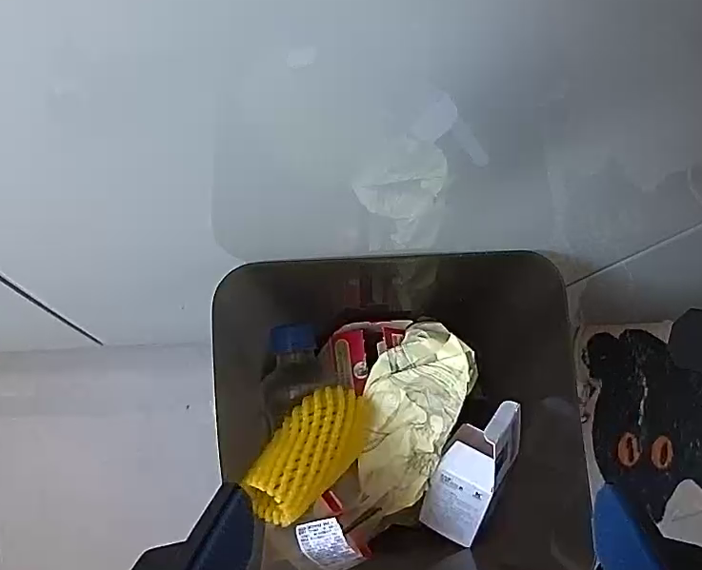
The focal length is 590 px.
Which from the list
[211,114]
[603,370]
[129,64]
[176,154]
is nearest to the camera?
[129,64]

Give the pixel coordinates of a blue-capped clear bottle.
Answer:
(290, 361)

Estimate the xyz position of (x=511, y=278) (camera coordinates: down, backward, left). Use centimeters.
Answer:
(-0.5, -34.3, -9.6)

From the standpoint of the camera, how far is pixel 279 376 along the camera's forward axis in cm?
38.4

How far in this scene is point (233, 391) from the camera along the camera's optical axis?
1.032 ft

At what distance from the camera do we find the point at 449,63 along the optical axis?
0.15 meters

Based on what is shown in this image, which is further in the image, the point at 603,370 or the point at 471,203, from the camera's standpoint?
the point at 603,370

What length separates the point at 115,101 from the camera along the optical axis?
5.98 inches

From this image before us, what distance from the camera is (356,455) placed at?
34.0 cm

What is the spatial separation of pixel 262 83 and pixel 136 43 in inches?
1.48

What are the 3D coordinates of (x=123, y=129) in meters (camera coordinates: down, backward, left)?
(-0.048, -0.168, 0.071)

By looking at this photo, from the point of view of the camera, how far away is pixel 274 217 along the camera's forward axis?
0.25 meters

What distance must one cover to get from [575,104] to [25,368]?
2.112 feet

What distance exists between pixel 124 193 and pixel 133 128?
0.170ft

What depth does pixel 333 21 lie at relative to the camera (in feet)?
0.42

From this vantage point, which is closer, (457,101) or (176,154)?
(457,101)

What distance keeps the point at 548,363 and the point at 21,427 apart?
1.885ft

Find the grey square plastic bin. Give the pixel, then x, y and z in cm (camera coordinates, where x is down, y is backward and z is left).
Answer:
[523, 337], at (3.2, -35.4, -10.7)

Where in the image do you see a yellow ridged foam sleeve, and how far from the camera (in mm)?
(309, 456), 305 mm

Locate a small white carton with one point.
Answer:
(475, 475)

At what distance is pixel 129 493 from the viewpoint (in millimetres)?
592
